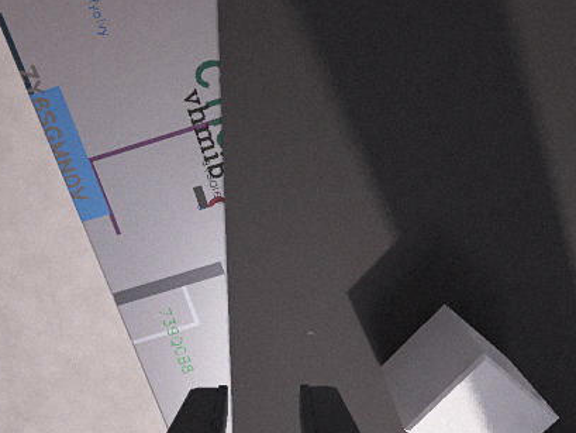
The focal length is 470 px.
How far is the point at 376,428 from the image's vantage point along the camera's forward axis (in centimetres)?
25.7

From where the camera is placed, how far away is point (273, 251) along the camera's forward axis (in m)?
0.228

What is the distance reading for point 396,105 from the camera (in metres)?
0.211

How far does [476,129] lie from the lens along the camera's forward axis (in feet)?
0.706

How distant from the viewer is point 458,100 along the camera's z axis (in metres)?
0.211

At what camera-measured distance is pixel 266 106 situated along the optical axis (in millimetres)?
209

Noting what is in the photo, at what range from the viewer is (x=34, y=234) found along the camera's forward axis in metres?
0.964

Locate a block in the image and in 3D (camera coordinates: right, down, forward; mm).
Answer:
(464, 398), at (73, 75, 198)

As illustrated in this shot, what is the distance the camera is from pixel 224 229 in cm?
22.6
